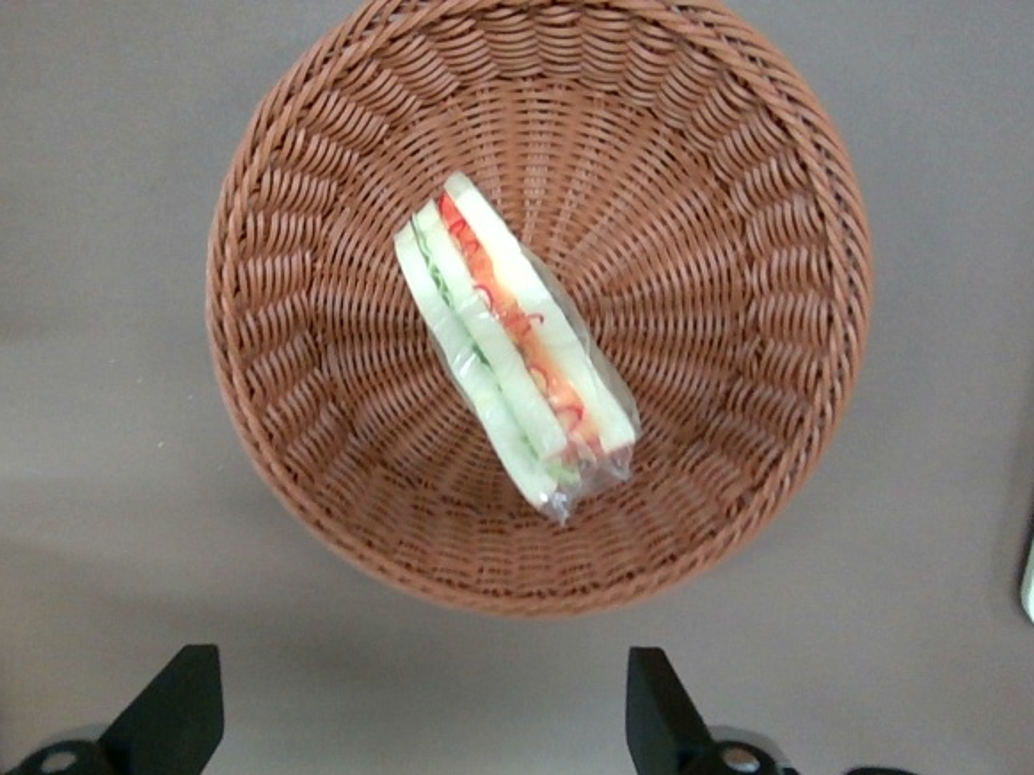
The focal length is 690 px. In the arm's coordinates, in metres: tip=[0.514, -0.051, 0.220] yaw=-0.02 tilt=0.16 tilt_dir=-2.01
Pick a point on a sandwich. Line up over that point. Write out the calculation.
Sandwich: at (514, 347)
Spot straight below the gripper: (483, 404)
Error right in the image ≈ 0.018 m
Error up in the image ≈ 0.050 m
Image right, in the arm's axes = (cos(yaw), sin(yaw)) = (cos(-0.02), sin(-0.02)) = (1.000, -0.020)
Image up, in the arm's axes = (-sin(yaw), cos(yaw)) = (0.020, 1.000)
Move = error right × image right + error up × image up = 0.018 × (1.000, -0.020) + 0.050 × (0.020, 1.000) = (0.019, 0.050) m
Goal = tip + move = (0.514, -0.051) + (0.019, 0.050) = (0.533, -0.001) m
Distance to move = √(0.019² + 0.050²) = 0.053 m
Already lined up (within 0.02 m)? 0.053 ≥ 0.02, so no
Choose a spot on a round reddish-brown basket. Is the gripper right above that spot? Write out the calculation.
Round reddish-brown basket: at (263, 445)
Spot straight below the gripper: (483, 404)
Error right in the image ≈ -0.103 m
Error up in the image ≈ -0.006 m
Image right, in the arm's axes = (cos(yaw), sin(yaw)) = (cos(-0.02), sin(-0.02)) = (1.000, -0.020)
Image up, in the arm's axes = (-sin(yaw), cos(yaw)) = (0.020, 1.000)
Move = error right × image right + error up × image up = -0.103 × (1.000, -0.020) + (-0.006) × (0.020, 1.000) = (-0.103, -0.004) m
Goal = tip + move = (0.514, -0.051) + (-0.103, -0.004) = (0.411, -0.055) m
Distance to move = √((-0.103)² + (-0.004)²) = 0.103 m
Lined up (within 0.02 m)? 0.103 ≥ 0.02, so no
